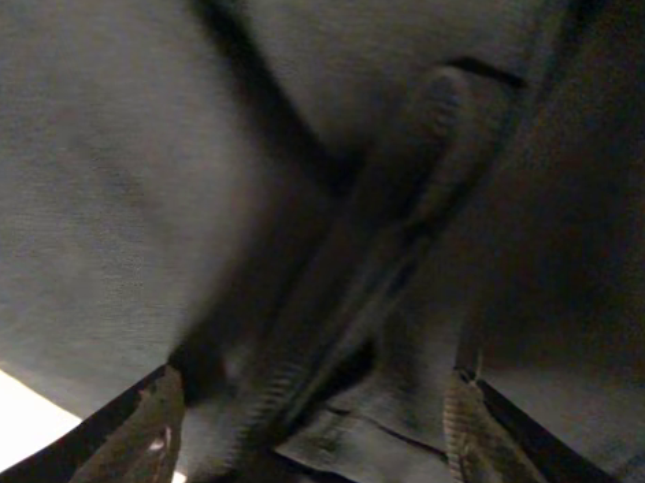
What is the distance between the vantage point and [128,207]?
9.5 cm

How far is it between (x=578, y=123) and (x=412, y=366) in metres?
0.062

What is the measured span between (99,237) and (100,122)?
0.026 m

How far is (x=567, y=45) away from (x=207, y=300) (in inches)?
3.52

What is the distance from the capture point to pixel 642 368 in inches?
3.94

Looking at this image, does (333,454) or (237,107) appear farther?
(333,454)

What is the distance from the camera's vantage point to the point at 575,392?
103mm

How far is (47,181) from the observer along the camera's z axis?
0.312 ft

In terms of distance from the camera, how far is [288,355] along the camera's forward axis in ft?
0.331

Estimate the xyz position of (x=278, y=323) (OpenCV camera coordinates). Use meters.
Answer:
(-0.010, 0.018, 0.100)

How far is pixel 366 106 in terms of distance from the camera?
0.294ft

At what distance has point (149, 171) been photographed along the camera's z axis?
0.092 meters

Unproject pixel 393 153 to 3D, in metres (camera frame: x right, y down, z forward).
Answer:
(0.014, -0.018, 0.090)

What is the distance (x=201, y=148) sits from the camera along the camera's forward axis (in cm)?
9.0

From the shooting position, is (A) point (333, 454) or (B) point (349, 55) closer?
(B) point (349, 55)

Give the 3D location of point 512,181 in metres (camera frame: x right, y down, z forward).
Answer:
(0.038, -0.012, 0.090)

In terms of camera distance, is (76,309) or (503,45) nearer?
(503,45)

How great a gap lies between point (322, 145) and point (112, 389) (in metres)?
0.085

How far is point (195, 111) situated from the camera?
0.087 meters

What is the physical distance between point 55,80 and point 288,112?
0.155 ft
